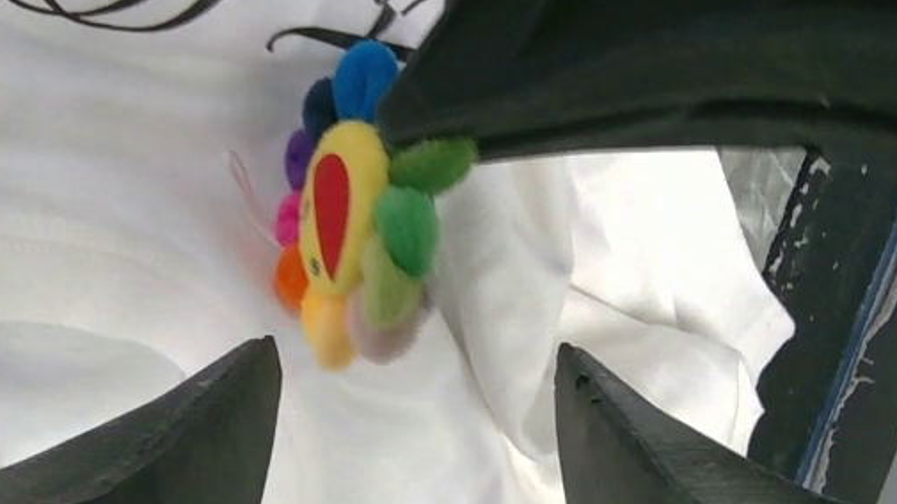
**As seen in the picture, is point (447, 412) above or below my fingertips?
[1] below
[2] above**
1

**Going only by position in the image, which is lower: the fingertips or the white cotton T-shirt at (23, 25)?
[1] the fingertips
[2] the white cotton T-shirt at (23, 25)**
1

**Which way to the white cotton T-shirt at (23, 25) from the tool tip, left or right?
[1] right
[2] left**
2

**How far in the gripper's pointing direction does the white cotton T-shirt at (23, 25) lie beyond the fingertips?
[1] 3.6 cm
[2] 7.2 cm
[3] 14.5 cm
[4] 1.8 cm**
2

